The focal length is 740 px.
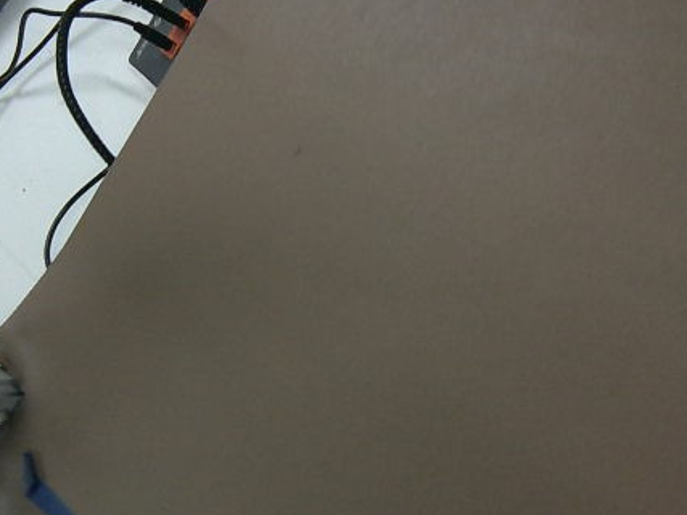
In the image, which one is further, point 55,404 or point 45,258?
point 45,258

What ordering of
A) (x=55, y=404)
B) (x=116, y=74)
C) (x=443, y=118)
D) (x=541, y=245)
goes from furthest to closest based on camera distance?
(x=116, y=74) → (x=55, y=404) → (x=443, y=118) → (x=541, y=245)

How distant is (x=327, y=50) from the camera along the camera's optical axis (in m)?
0.29

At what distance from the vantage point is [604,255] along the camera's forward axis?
242mm

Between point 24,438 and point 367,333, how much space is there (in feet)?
0.56

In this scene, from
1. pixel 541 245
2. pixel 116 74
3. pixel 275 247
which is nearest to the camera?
pixel 541 245

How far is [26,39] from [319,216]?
34.2 cm

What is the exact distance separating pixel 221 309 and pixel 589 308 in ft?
0.47

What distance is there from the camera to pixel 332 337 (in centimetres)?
28.0

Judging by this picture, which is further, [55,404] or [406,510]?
[55,404]

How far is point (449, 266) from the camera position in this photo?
264 millimetres

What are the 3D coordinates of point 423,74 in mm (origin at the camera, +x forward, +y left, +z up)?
(277, -30, 69)

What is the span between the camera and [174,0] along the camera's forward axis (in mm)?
424

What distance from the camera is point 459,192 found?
0.27 meters

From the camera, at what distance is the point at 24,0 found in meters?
0.52

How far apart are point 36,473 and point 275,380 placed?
127 millimetres

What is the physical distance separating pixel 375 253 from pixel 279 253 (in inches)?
1.62

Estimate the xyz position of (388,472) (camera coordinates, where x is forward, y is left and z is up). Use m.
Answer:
(0.264, -0.016, -0.074)

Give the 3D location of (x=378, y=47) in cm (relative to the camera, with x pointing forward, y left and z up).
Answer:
(28.6, -1.4, 8.2)

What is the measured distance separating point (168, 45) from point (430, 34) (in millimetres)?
197

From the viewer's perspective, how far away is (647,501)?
229 millimetres

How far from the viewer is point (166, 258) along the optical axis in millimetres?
316

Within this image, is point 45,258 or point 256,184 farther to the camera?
point 45,258
